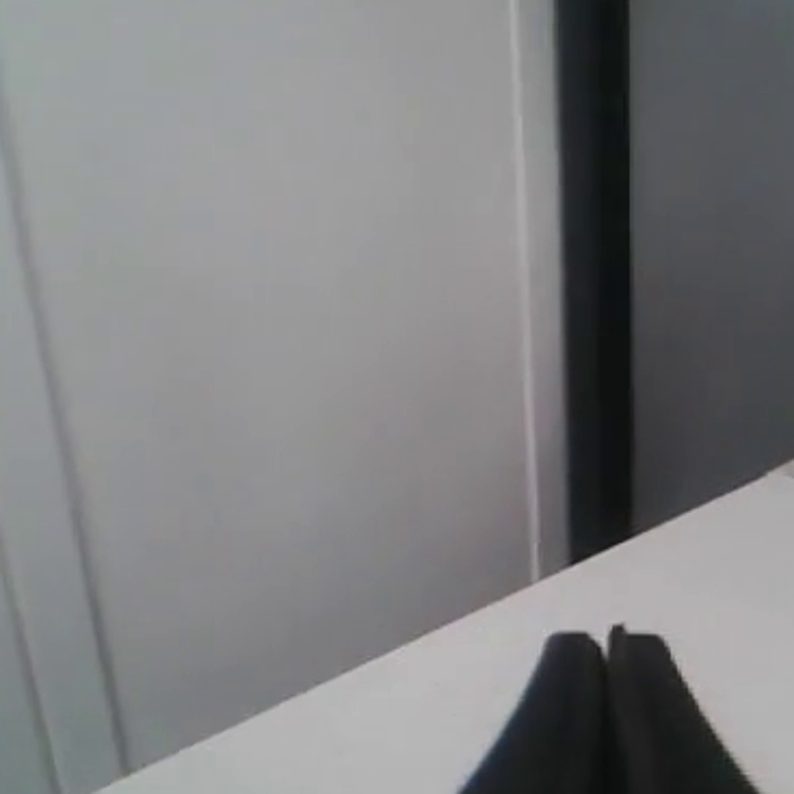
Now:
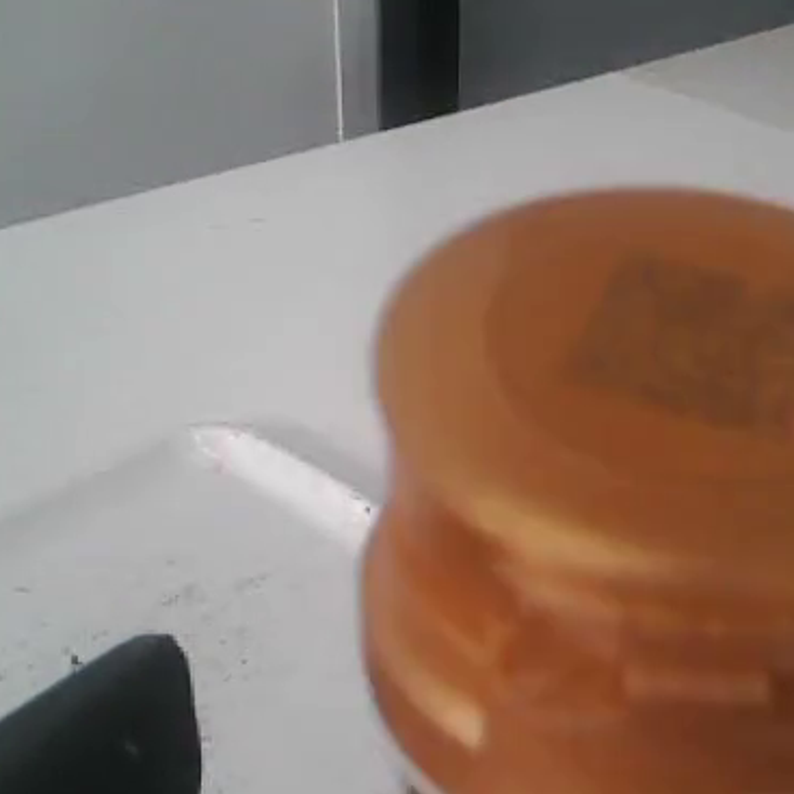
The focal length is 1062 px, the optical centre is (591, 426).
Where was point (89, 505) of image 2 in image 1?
out of view
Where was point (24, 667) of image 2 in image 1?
out of view
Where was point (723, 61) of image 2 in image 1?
out of view
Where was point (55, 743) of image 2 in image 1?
on the gripper
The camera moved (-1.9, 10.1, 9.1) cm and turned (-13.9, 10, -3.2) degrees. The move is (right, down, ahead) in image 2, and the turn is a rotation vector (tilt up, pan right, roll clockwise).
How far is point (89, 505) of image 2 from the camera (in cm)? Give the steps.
Same point in image 1: out of view, so can't triangulate
Depth: about 40.7 cm
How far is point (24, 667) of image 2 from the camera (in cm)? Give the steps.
Same point in image 1: out of view, so can't triangulate
Depth: about 34.3 cm
